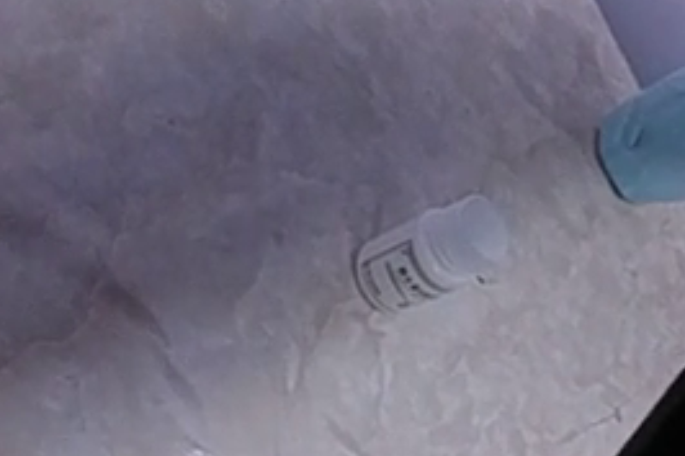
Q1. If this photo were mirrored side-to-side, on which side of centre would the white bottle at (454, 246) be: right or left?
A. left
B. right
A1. A

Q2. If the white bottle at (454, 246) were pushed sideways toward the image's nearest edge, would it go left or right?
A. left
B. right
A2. B

